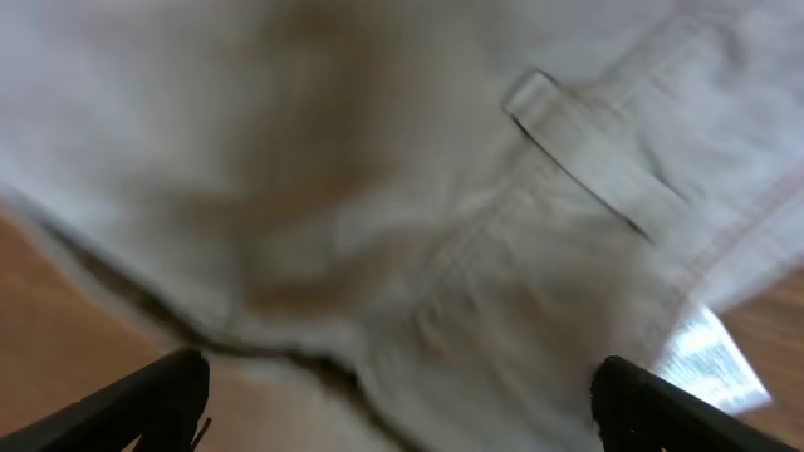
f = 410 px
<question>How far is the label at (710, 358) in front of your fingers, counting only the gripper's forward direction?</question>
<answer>About 3.6 centimeters.</answer>
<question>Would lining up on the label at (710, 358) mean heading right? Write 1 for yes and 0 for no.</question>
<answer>1</answer>
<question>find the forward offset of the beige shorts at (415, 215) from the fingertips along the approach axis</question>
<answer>About 6.6 centimeters.</answer>
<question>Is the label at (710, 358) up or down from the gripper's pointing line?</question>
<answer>Down.</answer>
